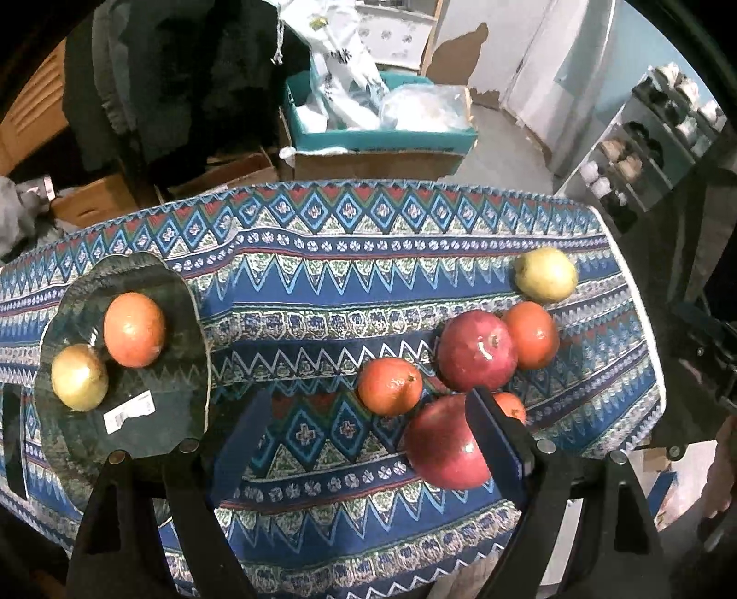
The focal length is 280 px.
Input: How far into the scene is the patterned blue cloth seen at [369, 277], counting from the camera?
A) 55.5 cm
B) 26.7 cm
C) 12.8 cm
D) 6.1 cm
Output: B) 26.7 cm
Input: How far into the scene is the teal box seen at [369, 134], counting from the camera?
A) 39.5 cm
B) 73.3 cm
Output: A) 39.5 cm
Input: How far into the scene is the yellow pear-like fruit seen at [546, 275], counting from the camera?
A) 6.9 cm
B) 13.4 cm
C) 3.5 cm
D) 26.1 cm
Output: D) 26.1 cm
Input: How far into the scene is pixel [152, 285], counting from the camera?
A) 39.3 cm
B) 19.8 cm
Output: B) 19.8 cm
Input: How far into the scene is pixel [357, 245], counting from the camera?
A) 27.5 cm
B) 16.5 cm
Output: A) 27.5 cm
Input: How far into the scene is pixel [162, 376], counting from the camera?
A) 11.2 cm
B) 6.4 cm
C) 19.6 cm
D) 34.4 cm
Output: C) 19.6 cm
